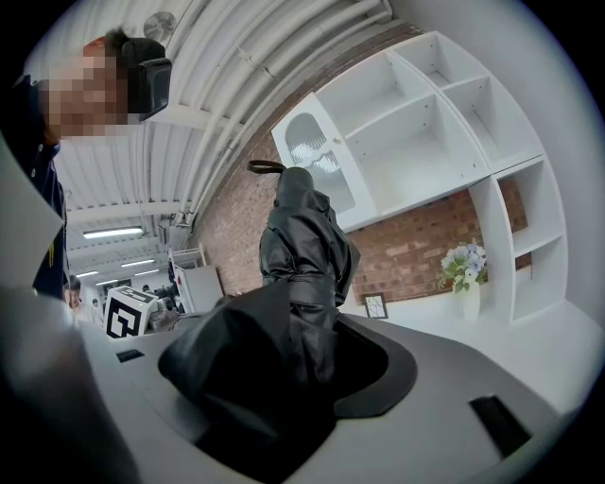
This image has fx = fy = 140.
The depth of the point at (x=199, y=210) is 228.8 cm.
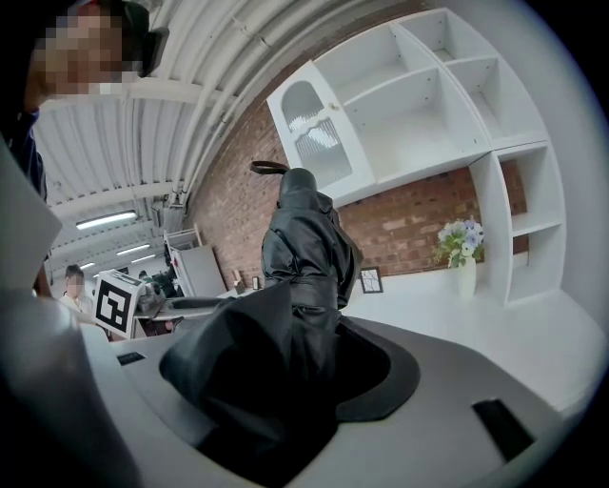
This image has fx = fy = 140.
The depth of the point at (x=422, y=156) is 45.3 cm.
